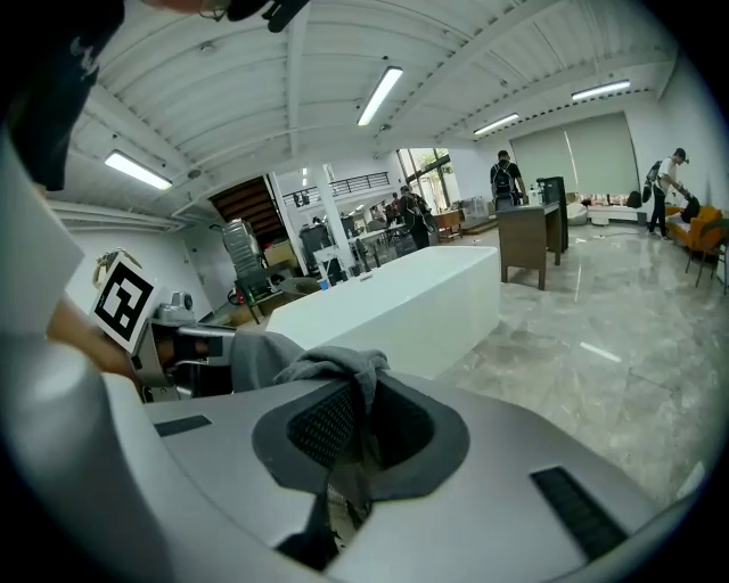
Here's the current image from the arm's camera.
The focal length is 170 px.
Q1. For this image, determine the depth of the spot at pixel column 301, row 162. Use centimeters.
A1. 285.9 centimeters

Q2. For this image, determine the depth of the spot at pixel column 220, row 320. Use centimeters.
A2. 308.1 centimeters

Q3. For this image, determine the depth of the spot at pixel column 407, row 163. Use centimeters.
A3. 494.0 centimeters

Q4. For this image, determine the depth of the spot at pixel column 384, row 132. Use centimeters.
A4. 306.2 centimeters

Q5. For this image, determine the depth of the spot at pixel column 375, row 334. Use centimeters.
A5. 69.4 centimeters

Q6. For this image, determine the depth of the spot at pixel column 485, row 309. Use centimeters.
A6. 98.7 centimeters

